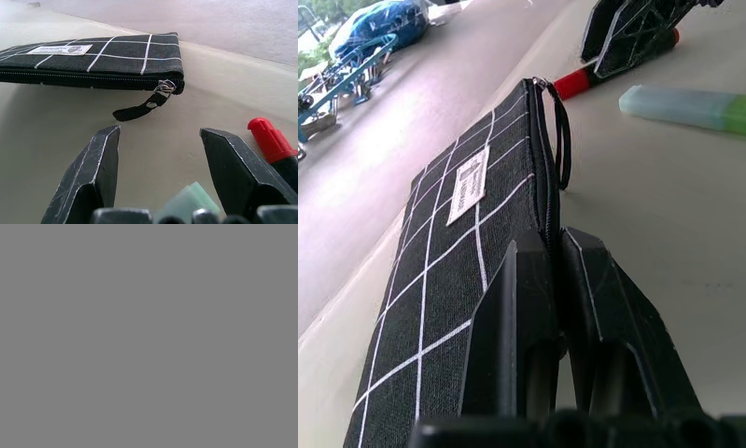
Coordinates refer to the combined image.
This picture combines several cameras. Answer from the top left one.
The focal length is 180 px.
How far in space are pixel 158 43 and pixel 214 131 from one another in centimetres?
12.0

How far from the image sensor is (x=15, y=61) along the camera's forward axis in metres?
0.152

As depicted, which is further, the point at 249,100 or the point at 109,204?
the point at 249,100

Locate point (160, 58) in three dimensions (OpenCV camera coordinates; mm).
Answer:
(11, -42, 146)

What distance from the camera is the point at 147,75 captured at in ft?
0.412

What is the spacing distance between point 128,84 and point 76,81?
40 millimetres

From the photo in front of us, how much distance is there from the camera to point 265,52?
173 millimetres

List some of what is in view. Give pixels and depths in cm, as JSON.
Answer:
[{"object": "red marker", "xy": [272, 142], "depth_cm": 12.1}]

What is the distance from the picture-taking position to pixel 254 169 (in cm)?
6.0

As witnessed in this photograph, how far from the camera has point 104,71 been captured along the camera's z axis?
0.130 m

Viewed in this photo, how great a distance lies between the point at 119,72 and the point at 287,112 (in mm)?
129

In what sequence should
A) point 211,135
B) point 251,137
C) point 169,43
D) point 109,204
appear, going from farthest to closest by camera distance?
point 169,43
point 251,137
point 211,135
point 109,204

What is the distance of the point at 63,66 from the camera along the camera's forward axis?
5.51 inches

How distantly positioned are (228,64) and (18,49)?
0.214 meters

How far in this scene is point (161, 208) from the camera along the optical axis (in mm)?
114

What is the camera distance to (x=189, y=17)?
223 millimetres

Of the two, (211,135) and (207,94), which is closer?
(211,135)

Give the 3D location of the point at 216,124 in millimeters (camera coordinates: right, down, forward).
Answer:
(56, 10, 146)
